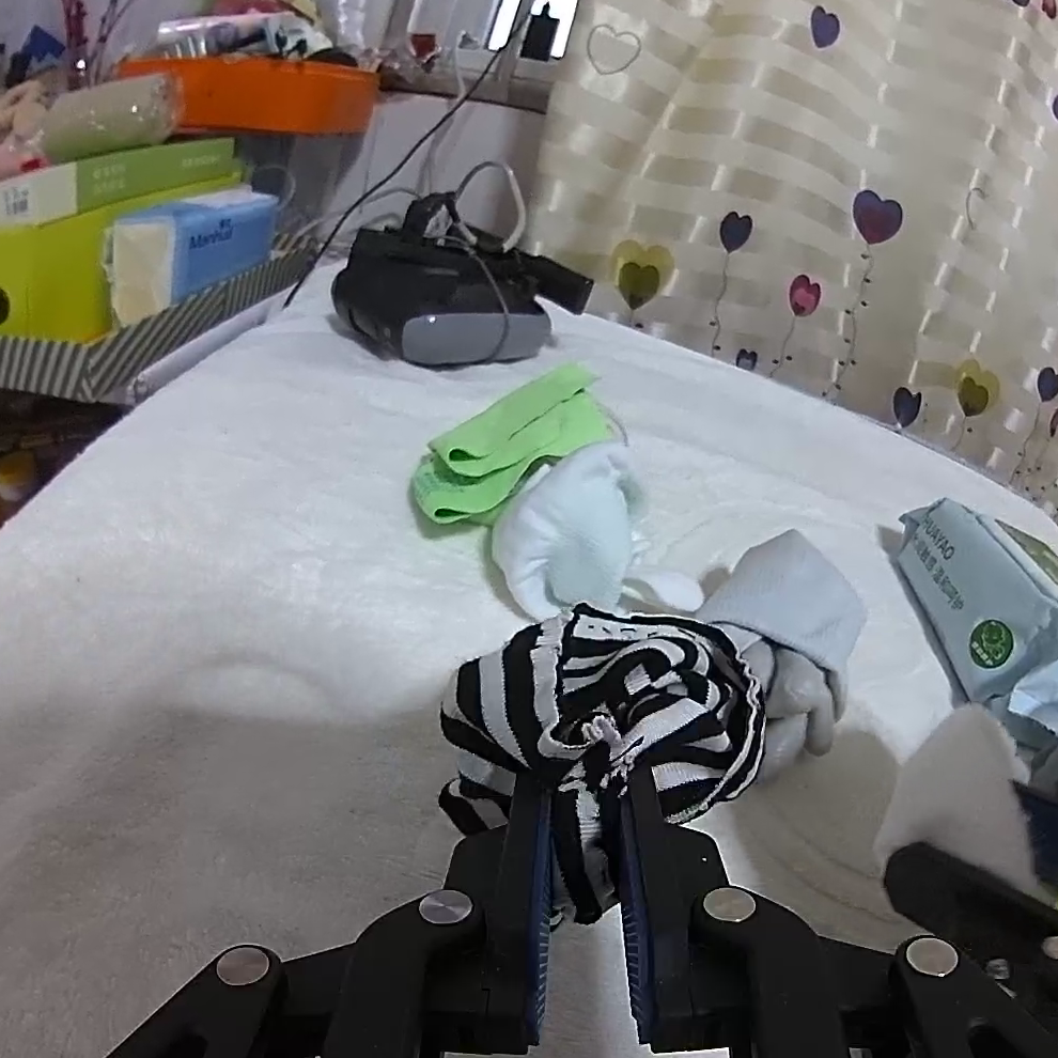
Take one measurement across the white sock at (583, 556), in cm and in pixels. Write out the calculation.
Physical span ~ 4.8 cm
Edge pixels: (511, 595), (633, 531)
Span in pixels = sqrt((633 - 511)**2 + (595 - 531)**2) = 138 px
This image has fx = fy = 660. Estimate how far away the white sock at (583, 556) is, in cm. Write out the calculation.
Depth = focal length * physical span / span in pixels = 660 * 4.8 / 138 = 23.0 cm
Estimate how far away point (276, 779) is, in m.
0.163
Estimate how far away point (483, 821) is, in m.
0.119
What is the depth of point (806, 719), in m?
0.209
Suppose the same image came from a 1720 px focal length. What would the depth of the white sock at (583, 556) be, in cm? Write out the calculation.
Depth = focal length * physical span / span in pixels = 1720 * 4.8 / 138 = 59.8 cm
